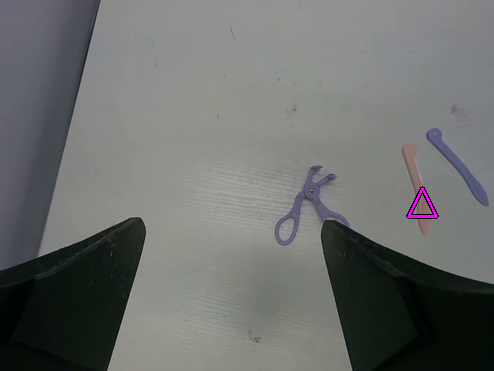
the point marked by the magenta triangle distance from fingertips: 28.6 cm
